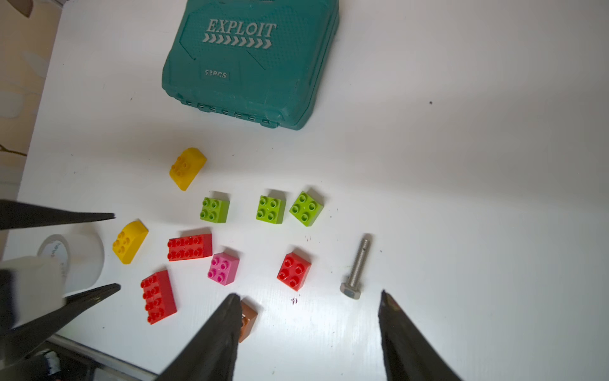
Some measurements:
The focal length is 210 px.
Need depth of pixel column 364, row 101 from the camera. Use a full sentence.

Seen from the camera, pixel column 364, row 101 lies at a depth of 29.4cm.

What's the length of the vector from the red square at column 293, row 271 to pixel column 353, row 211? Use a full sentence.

The actual distance between the red square at column 293, row 271 and pixel column 353, row 211 is close to 10.5cm.

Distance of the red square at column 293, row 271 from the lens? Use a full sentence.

The red square at column 293, row 271 sits 26.8cm from the camera.

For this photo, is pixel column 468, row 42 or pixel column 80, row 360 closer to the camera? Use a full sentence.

Measured from the camera, the closer of pixel column 468, row 42 and pixel column 80, row 360 is pixel column 468, row 42.

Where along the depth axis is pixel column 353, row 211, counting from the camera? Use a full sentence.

In this image, the depth of pixel column 353, row 211 is roughly 27.8cm.

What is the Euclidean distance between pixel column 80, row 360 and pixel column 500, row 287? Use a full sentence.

From pixel column 80, row 360 to pixel column 500, row 287 it is 62.3cm.

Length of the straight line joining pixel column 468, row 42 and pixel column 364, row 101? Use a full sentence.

The Euclidean distance from pixel column 468, row 42 to pixel column 364, row 101 measures 14.1cm.

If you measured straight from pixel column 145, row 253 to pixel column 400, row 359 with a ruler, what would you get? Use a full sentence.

The real-world distance between pixel column 145, row 253 and pixel column 400, row 359 is approximately 42.2cm.

